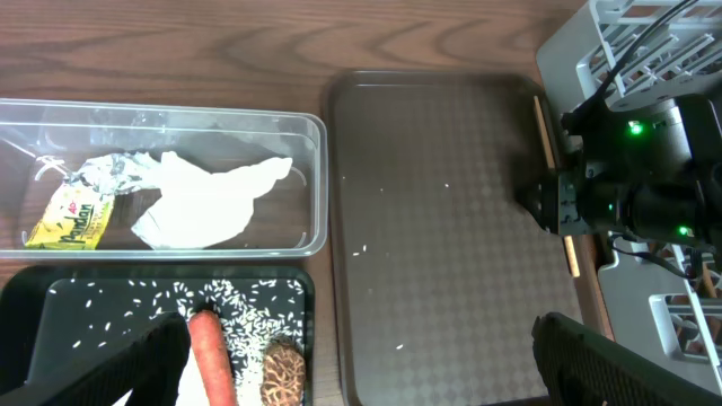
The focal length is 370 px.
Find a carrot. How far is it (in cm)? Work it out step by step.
Pixel: (204, 325)
Edge pixels: (198, 363), (227, 356)
Apparent size = sqrt((227 - 198)^2 + (363 - 356)^2) = 30 px
Physical size: about 2.6 cm
Distance = focal length * physical size / apparent size = 370 * 2.6 / 30 = 32.1 cm
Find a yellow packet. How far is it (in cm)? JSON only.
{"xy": [69, 230], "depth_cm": 32.4}
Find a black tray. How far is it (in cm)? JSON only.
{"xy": [69, 306], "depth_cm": 35.2}
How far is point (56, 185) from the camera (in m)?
0.380
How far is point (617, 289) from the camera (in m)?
0.420
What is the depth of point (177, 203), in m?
0.373
